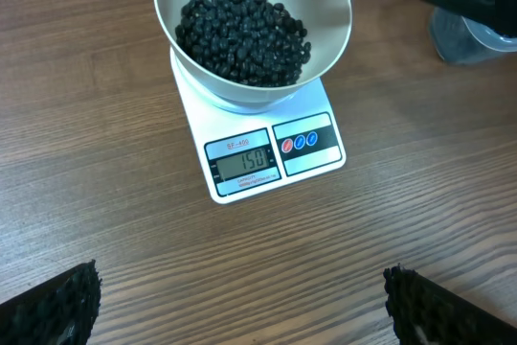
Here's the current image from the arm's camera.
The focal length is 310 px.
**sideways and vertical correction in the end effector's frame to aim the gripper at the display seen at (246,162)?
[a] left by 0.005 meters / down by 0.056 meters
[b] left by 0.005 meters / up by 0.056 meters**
[a]

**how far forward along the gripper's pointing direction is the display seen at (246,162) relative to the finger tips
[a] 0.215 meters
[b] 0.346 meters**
[a]

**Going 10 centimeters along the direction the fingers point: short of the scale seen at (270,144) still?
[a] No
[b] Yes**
[b]

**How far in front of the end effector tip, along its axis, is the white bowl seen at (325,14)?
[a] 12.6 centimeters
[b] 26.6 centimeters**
[b]

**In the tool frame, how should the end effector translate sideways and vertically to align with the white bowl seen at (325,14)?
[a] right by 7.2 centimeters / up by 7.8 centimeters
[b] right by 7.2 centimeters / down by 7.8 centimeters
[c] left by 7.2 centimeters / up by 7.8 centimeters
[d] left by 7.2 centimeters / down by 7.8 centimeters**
[a]

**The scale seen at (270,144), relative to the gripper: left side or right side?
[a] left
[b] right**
[b]

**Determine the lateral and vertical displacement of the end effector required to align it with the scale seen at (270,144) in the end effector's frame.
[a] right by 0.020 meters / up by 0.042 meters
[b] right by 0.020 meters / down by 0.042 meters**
[b]

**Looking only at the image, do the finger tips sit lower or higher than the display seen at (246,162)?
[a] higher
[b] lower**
[b]

